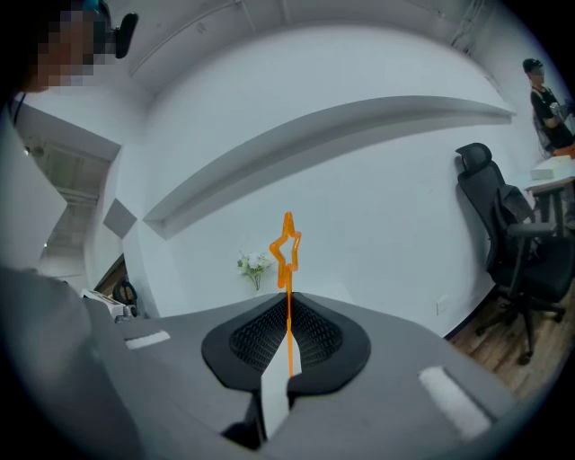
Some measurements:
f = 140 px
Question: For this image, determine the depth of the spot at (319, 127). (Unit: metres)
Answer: 0.555 m.

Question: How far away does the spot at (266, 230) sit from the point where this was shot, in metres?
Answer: 0.632 m.

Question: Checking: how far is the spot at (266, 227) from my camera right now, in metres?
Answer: 0.633 m.

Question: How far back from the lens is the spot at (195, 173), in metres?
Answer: 0.541 m.

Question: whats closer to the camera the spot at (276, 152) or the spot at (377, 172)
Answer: The spot at (377, 172).

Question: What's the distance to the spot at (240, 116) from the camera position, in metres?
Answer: 0.509 m.

